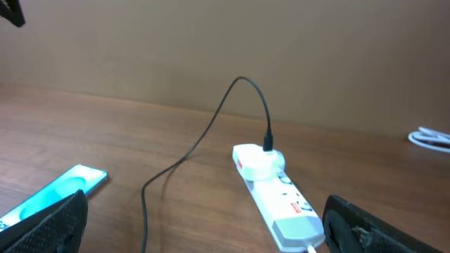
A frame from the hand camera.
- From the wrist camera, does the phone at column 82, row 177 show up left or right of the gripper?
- From what I can see, left.
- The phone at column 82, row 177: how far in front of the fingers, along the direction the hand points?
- Something like 23.6 cm.
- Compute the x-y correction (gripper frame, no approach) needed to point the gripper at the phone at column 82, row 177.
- You'd move 19.5 cm left and 17.6 cm down.
